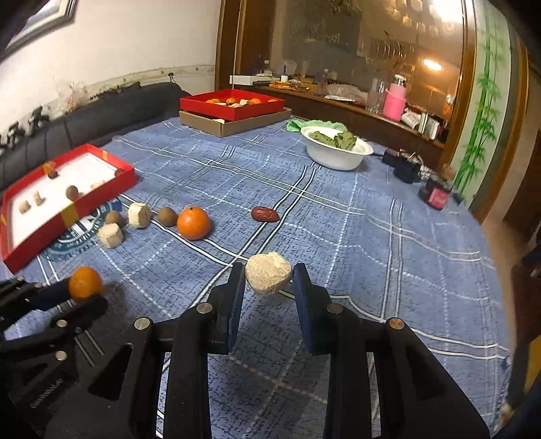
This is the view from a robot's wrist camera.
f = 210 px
The blue checked cloth at x=385, y=255, compared to the brown box at x=218, y=128, appears on the right side in the image.
the on-screen vertical direction for getting the blue checked cloth at x=385, y=255 to the brown box at x=218, y=128 is up
Carrying the blue checked cloth at x=385, y=255 to the beige chunk at x=269, y=272 means a horizontal move to the left in the frame.
With the brown box at x=218, y=128 as reference, camera depth of the blue checked cloth at x=385, y=255: closer.
toward the beige chunk at x=269, y=272, the camera-relative depth direction for the blue checked cloth at x=385, y=255: closer
Vertical direction of the beige chunk at x=269, y=272 from the brown box at x=218, y=128 in the frame: down
